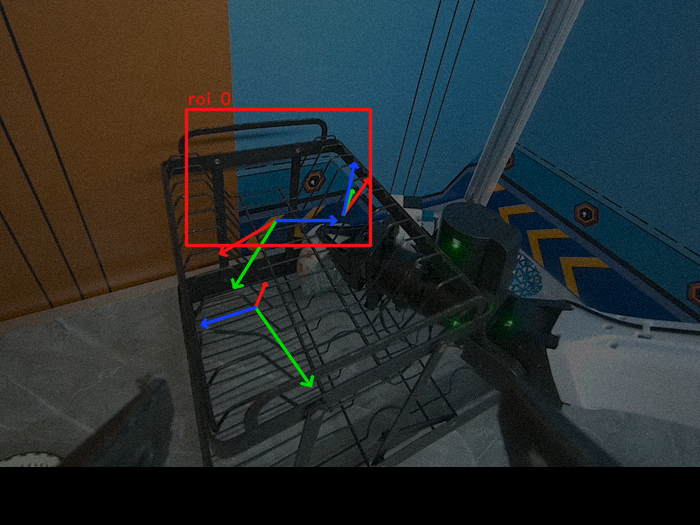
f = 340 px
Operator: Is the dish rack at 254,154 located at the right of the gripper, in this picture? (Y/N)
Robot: N
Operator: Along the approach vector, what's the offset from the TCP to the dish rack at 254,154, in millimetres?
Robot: ~312 millimetres
